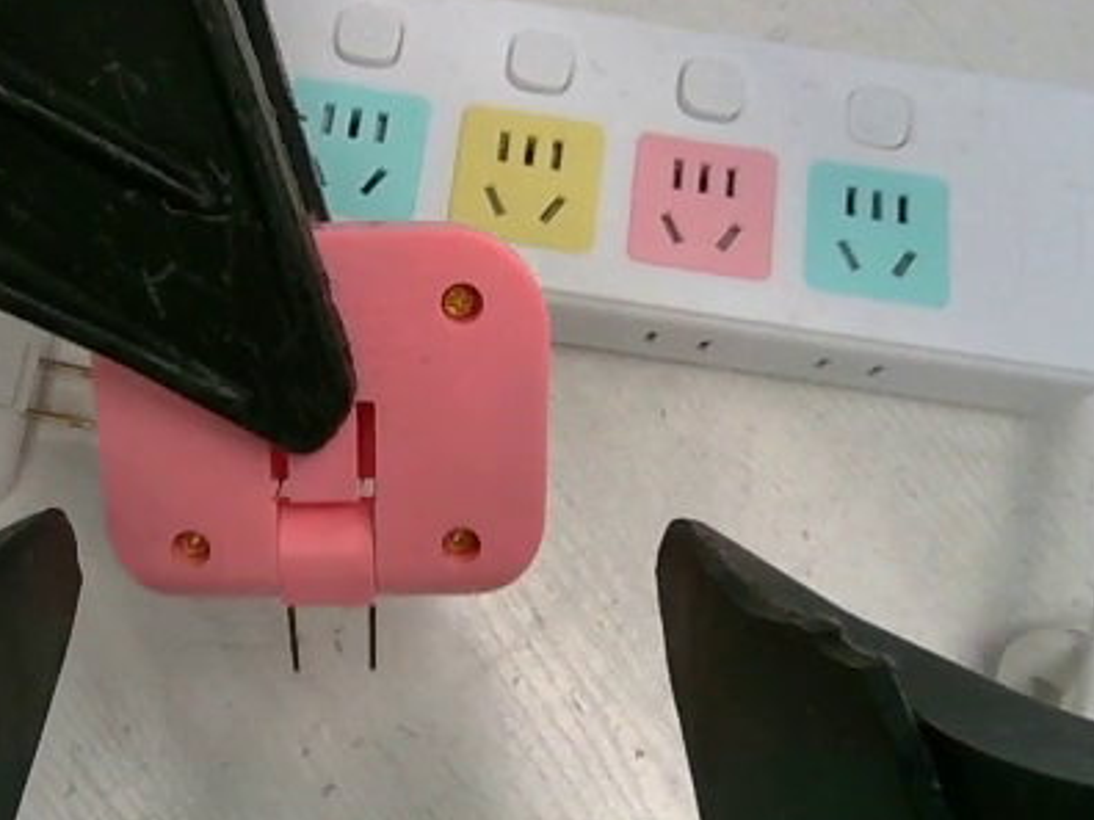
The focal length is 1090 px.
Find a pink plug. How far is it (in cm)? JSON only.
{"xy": [424, 498], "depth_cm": 15.9}
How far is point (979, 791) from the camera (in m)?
0.068
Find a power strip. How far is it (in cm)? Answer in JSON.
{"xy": [769, 208], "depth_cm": 25.4}
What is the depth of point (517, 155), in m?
0.255
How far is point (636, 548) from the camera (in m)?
0.264
